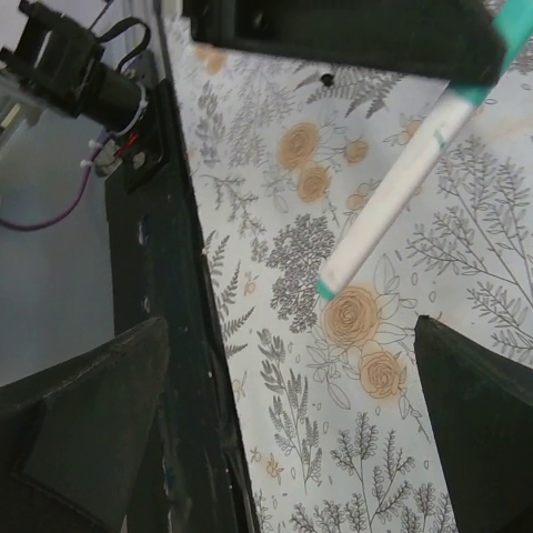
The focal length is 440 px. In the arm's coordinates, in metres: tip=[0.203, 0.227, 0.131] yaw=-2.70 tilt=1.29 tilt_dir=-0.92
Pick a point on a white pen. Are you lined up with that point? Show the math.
White pen: at (519, 19)
Going straight down, the gripper lands at: (421, 366)
Offset right in the image ~ 0.086 m
Offset up in the image ~ 0.071 m
Image right, in the arm's axes = (cos(yaw), sin(yaw)) = (cos(-2.70), sin(-2.70)) = (-0.904, -0.427)
Image up, in the arm's axes = (-sin(yaw), cos(yaw)) = (0.427, -0.904)
Move = offset right * image right + offset up * image up = 0.086 * (-0.904, -0.427) + 0.071 * (0.427, -0.904) = (-0.047, -0.101) m
Target = tip + move = (0.203, 0.227) + (-0.047, -0.101) = (0.156, 0.126) m
Distance to move = sqrt((-0.047)**2 + (-0.101)**2) = 0.111 m
Lined up (within 0.02 m)? 0.111 >= 0.02, so no
